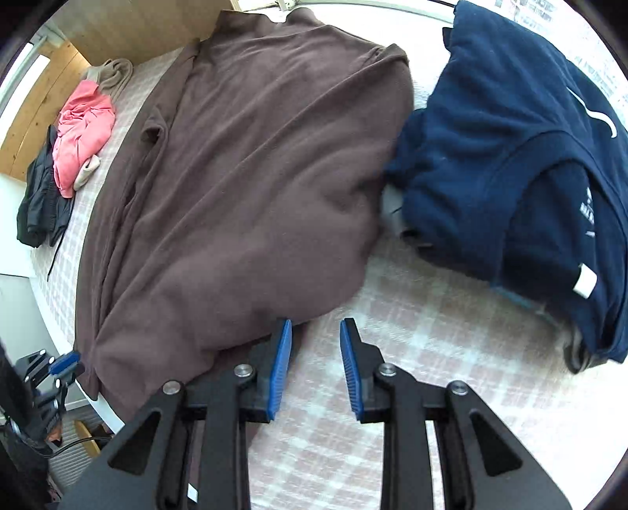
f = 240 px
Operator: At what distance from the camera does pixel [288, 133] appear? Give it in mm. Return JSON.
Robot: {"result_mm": 165}
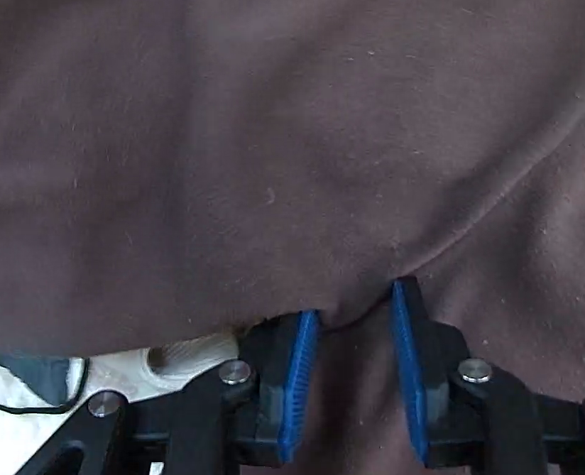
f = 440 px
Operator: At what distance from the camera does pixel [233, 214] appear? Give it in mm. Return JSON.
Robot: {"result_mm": 105}
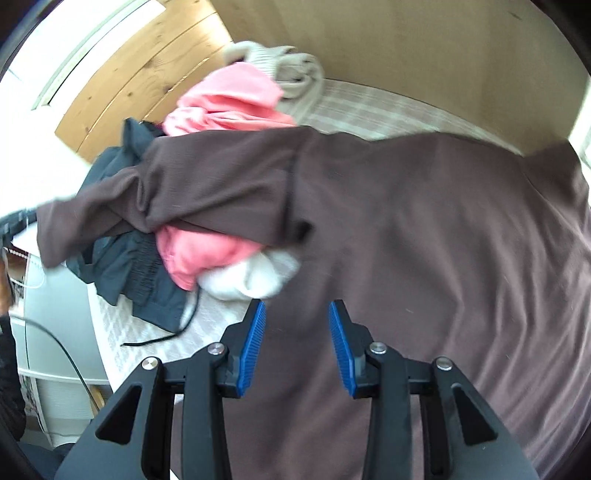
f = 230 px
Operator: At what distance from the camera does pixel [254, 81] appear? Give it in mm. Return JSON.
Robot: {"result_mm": 170}
